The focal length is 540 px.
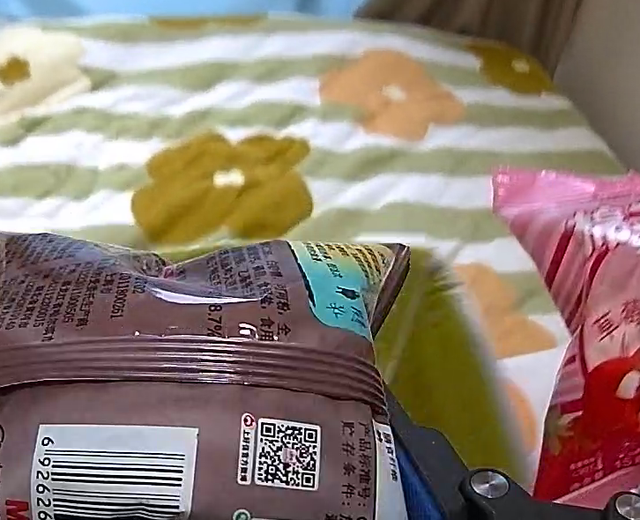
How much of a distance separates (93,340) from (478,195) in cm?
83.6

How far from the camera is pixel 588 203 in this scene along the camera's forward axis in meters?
0.183

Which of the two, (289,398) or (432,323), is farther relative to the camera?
(432,323)

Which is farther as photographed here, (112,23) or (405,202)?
(112,23)

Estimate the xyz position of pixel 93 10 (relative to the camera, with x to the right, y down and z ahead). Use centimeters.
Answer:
(-55.2, -64.8, 119.7)

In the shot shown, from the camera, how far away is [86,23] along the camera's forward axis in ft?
2.999

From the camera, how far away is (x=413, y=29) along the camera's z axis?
1.180 metres

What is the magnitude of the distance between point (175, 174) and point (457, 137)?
505 mm

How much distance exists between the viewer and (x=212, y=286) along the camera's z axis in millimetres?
93

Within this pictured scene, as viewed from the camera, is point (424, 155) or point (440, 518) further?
point (424, 155)

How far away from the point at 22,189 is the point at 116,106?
0.778 ft

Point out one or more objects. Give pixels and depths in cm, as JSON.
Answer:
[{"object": "yellow-green box", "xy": [445, 329], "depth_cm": 29.5}, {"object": "brown snack packet", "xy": [181, 399], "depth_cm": 7.3}]

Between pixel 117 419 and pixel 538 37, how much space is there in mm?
1532

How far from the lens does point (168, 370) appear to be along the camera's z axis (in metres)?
0.076

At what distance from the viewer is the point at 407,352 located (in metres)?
0.325

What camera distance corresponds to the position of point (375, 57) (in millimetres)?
1033

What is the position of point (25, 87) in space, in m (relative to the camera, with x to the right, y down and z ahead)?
(-0.481, -0.293, 0.778)

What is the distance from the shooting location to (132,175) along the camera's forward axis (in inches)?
28.50
